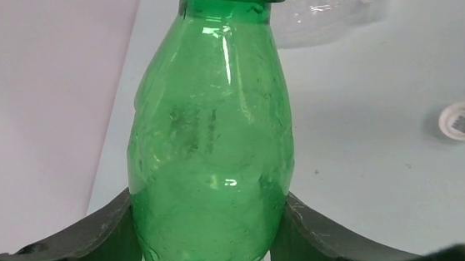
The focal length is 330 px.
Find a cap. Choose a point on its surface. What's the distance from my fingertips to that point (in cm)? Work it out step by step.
Where the fingertips would meet: at (208, 186), depth ≈ 14.9 cm
Cap: at (458, 116), depth ≈ 26.4 cm
Forward = object depth - fingertip depth = 26.4 - 14.9 = 11.5 cm
Right of the fingertips ≈ 20.3 cm
Down from the fingertips ≈ -4.3 cm
Total distance = √(forward² + right² + down²) = √(11.5² + 20.3² + (-4.3)²) = 23.7 cm
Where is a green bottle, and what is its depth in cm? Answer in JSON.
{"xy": [211, 147], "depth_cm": 9.0}
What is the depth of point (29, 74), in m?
0.544
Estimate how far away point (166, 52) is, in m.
0.092
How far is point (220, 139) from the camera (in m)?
0.089
